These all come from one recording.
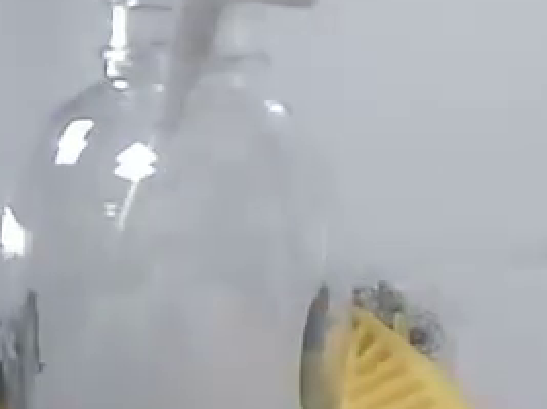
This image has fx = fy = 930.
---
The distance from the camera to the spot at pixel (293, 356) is 131 millimetres.
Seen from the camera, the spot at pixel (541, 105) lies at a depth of 1183 millimetres.
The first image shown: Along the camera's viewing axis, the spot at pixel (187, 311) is 126 millimetres out.
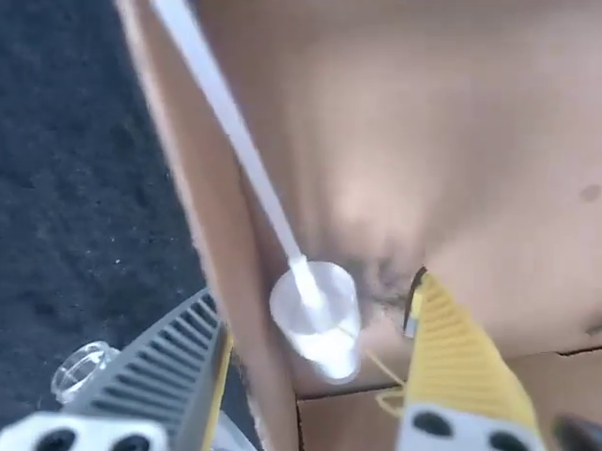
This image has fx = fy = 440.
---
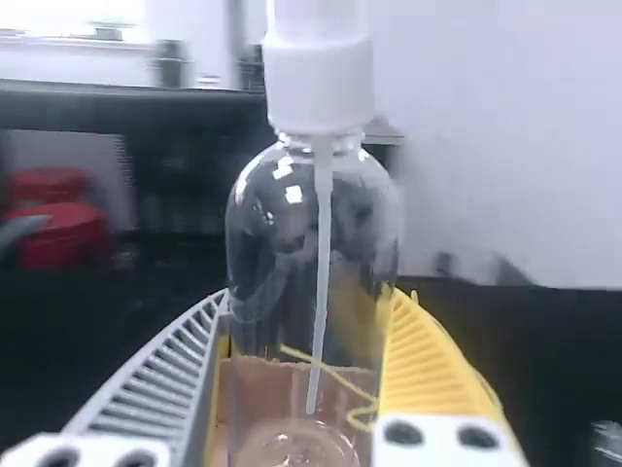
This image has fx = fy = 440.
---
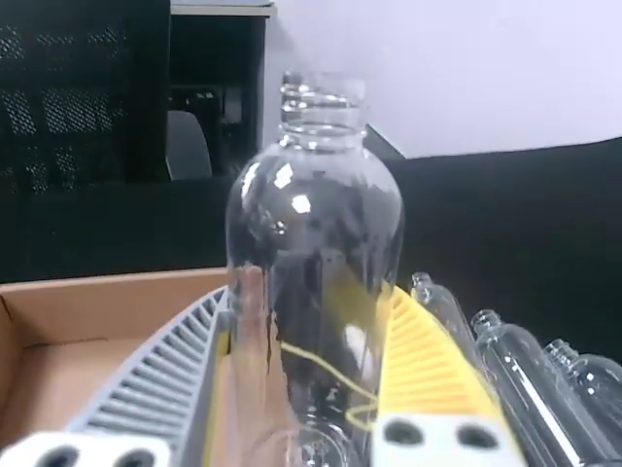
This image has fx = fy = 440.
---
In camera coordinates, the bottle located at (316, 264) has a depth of 94 millimetres.
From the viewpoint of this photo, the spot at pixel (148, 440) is 72 millimetres away.
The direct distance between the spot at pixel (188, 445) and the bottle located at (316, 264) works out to 41 millimetres.
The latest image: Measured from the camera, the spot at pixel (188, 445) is 78 millimetres away.
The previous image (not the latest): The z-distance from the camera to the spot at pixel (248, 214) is 98 millimetres.
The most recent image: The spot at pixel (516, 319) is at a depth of 359 millimetres.
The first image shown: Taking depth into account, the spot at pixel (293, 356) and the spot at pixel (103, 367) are 26 millimetres apart.
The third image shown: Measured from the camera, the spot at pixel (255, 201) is 97 millimetres away.
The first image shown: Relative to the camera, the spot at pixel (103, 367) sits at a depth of 128 millimetres.
